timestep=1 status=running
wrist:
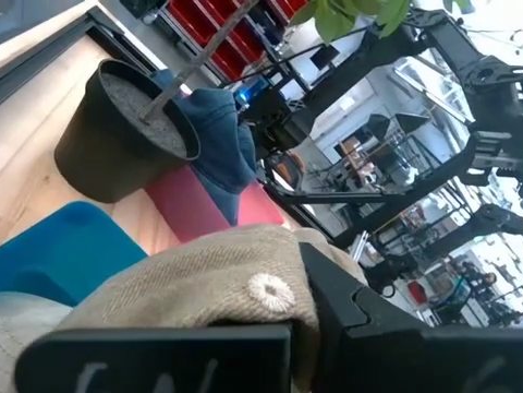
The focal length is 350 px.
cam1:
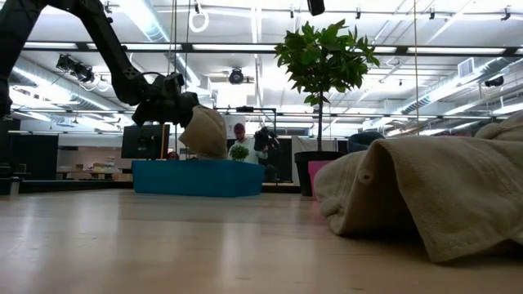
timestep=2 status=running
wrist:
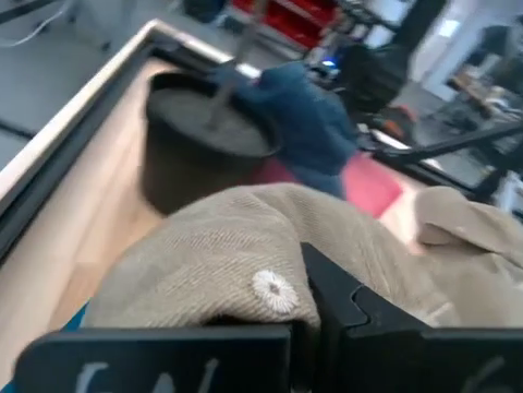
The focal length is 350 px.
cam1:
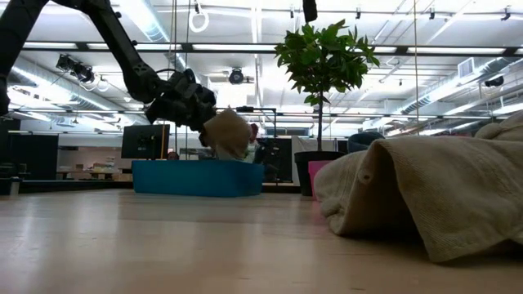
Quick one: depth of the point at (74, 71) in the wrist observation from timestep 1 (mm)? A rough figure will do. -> Approximately 458 mm
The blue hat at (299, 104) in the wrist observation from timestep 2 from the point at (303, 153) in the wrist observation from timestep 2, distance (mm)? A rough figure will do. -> Approximately 51 mm
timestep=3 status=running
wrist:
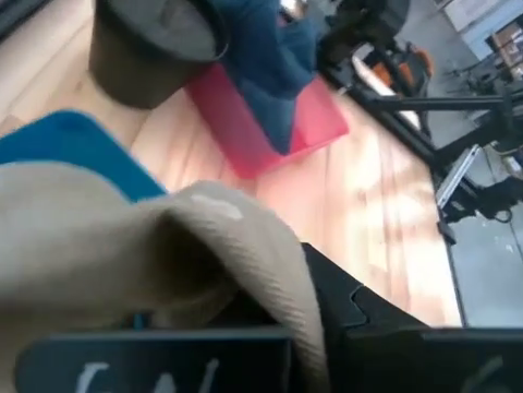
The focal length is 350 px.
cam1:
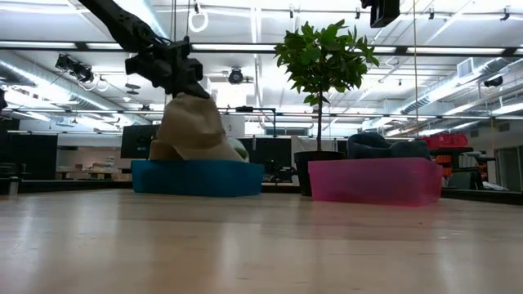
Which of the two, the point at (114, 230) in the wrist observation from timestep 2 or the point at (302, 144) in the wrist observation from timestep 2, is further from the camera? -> The point at (302, 144) in the wrist observation from timestep 2
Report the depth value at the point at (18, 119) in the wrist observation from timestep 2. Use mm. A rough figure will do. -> Approximately 1529 mm
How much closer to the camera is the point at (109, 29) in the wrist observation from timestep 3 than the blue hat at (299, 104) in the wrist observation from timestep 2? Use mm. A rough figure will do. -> 66 mm
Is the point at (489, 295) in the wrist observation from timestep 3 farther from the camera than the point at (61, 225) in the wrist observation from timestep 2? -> Yes
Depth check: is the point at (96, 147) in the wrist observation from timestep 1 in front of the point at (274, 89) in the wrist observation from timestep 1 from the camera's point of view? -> Yes
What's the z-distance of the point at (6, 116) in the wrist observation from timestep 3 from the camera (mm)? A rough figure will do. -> Approximately 275 mm
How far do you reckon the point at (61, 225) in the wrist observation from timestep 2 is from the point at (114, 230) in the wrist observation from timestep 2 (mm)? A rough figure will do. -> Approximately 37 mm
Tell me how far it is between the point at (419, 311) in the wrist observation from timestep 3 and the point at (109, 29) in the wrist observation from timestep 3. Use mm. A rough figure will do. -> Approximately 535 mm
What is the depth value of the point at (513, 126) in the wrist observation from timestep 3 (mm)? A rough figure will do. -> Approximately 372 mm
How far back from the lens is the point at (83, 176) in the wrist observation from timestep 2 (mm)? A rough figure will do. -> Approximately 307 mm
